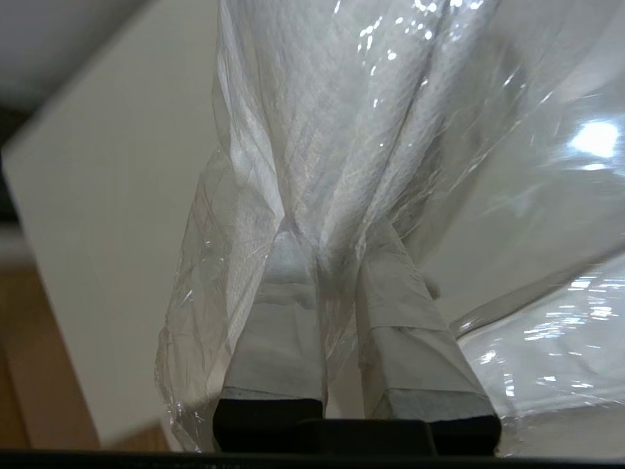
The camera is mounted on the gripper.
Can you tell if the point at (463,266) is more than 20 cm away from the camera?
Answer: Yes.
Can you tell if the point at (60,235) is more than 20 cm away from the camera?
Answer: Yes.
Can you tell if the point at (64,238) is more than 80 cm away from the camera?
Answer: No.
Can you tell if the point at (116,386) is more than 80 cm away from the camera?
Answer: No.
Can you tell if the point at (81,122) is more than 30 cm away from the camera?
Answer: Yes.
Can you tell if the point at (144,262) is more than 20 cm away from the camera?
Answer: Yes.
